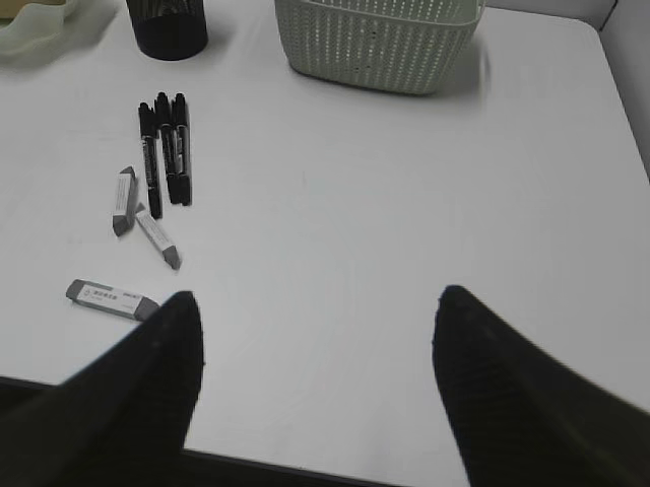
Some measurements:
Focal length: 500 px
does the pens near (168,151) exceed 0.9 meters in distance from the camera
no
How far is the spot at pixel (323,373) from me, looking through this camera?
34.0 centimeters
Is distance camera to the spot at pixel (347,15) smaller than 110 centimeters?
yes
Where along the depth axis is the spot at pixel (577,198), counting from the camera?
44.9 centimeters
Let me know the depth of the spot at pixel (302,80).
52.2 centimeters
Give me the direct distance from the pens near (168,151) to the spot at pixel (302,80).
16.4 centimeters
